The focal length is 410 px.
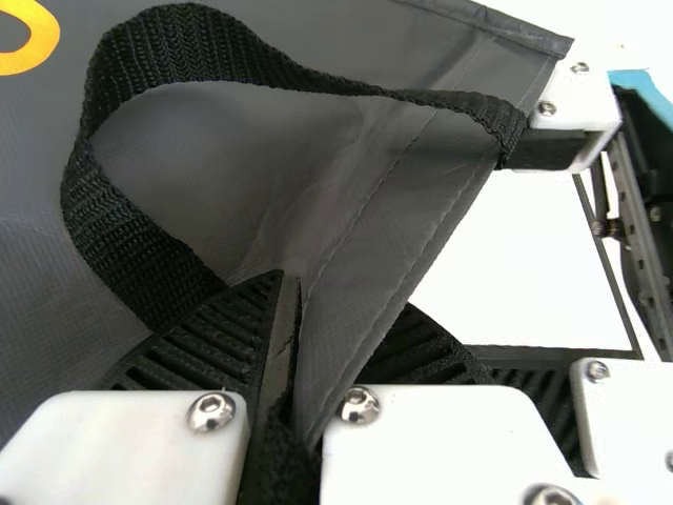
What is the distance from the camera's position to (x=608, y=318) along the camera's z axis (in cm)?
47.4

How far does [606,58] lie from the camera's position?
0.604m

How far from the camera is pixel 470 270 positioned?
39.9cm

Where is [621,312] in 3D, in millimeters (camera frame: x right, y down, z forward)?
(343, 81, 488)

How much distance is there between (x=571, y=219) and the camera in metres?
0.484

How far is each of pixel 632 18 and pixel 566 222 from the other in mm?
452

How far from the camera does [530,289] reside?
428 millimetres

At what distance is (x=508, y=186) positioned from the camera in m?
0.448

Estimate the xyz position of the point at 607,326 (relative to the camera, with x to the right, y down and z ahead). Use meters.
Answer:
(0.313, 0.093, 0.470)

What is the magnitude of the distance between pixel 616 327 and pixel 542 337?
130mm

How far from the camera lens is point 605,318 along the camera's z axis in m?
0.471

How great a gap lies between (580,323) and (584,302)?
0.026 metres

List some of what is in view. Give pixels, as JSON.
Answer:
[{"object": "black woven strap", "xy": [133, 247]}]

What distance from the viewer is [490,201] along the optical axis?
0.432 m

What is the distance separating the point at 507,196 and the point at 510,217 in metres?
0.024
